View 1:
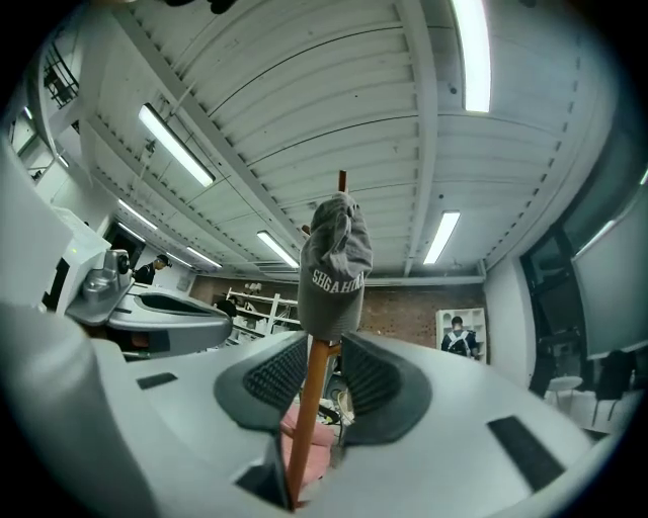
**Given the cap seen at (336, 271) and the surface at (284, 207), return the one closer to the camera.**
cap seen at (336, 271)

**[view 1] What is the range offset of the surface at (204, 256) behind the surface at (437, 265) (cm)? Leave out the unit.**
83

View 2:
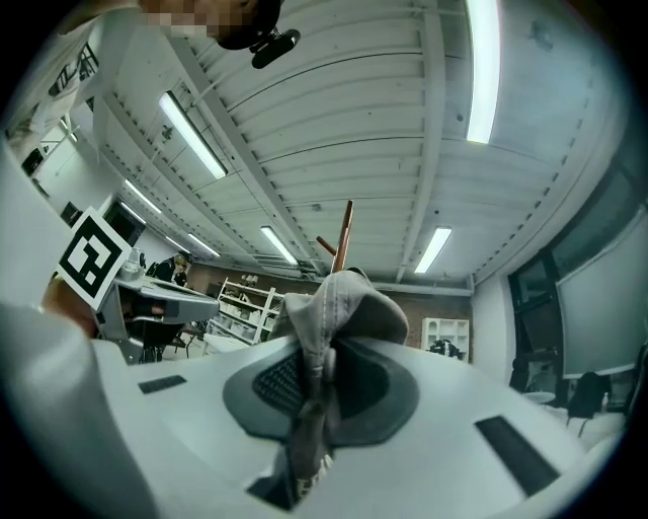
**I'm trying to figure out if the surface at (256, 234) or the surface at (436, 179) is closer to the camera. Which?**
surface at (436, 179)

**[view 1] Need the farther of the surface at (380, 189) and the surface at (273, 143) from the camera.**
surface at (380, 189)

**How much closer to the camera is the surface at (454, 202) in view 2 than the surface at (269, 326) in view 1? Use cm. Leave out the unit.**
153

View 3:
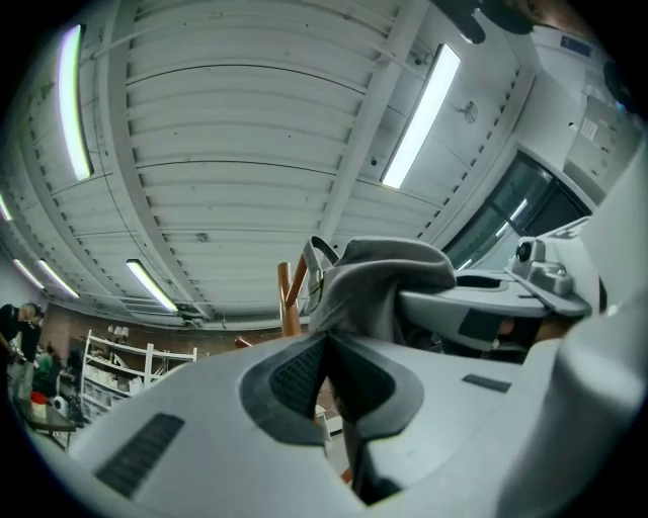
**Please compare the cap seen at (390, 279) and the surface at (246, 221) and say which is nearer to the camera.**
cap seen at (390, 279)

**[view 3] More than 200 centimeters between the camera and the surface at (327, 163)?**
No.

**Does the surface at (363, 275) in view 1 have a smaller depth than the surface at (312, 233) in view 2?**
Yes.

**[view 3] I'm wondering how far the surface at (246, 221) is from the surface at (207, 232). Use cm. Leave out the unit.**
44

